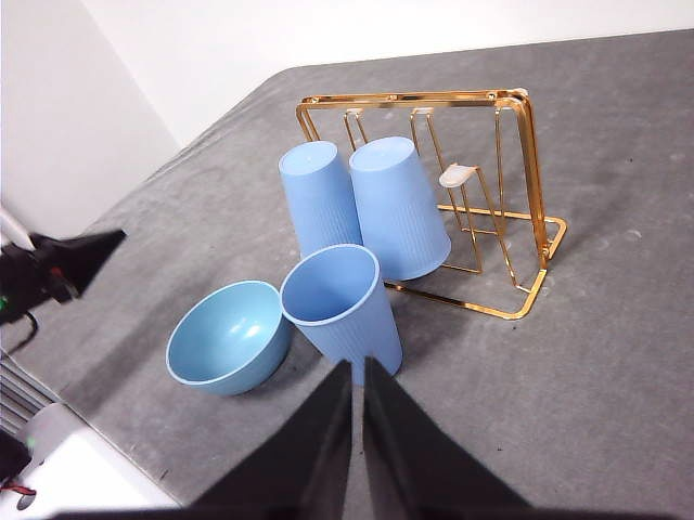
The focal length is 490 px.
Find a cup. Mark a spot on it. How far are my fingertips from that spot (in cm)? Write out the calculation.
Where the fingertips would meet: pixel (359, 375), depth ≈ 12.3 cm
Cup: pixel (333, 298), depth ≈ 42.8 cm
Forward = object depth - fingertip depth = 42.8 - 12.3 = 30.5 cm
Right of the fingertips ≈ -2.1 cm
Down from the fingertips ≈ 0.5 cm
Total distance = √(forward² + right² + down²) = √(30.5² + (-2.1)² + 0.5²) = 30.6 cm
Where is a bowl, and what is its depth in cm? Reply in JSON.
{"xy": [228, 346], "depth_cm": 50.4}
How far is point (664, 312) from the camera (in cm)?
37.7
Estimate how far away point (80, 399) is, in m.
0.552
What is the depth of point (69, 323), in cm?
67.3
